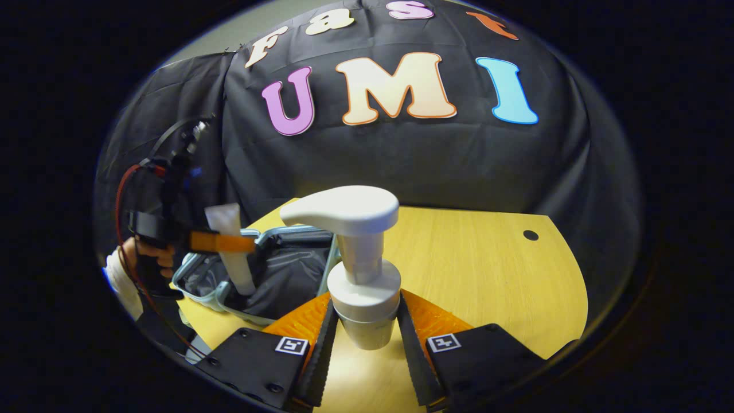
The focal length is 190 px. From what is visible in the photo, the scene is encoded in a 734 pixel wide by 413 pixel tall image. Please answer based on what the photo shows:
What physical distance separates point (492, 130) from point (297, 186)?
2.613ft

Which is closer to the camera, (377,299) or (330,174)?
(377,299)

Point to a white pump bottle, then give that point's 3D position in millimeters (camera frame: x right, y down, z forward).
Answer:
[360, 281], at (-4, 43, 94)

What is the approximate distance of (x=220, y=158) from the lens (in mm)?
758

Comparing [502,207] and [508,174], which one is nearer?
[508,174]

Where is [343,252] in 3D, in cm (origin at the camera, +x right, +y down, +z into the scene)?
(-1.2, 2.1, 8.6)

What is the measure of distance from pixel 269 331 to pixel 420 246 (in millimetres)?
434

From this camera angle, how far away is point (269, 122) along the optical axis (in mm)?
608

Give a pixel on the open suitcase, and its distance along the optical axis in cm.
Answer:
(286, 275), 38.3 cm

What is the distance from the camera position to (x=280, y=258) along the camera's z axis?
1.460ft

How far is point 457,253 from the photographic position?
40.8 centimetres

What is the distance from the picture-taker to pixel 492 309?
236mm

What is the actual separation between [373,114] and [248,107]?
0.618 metres

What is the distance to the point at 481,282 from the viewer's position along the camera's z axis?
306mm

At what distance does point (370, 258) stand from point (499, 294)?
14.08 inches

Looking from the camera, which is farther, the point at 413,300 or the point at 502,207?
the point at 502,207

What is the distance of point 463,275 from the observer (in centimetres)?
33.9

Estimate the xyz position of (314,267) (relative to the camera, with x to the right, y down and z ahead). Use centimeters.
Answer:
(-12.7, 14.9, 40.8)

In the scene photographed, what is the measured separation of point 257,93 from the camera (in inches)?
21.09
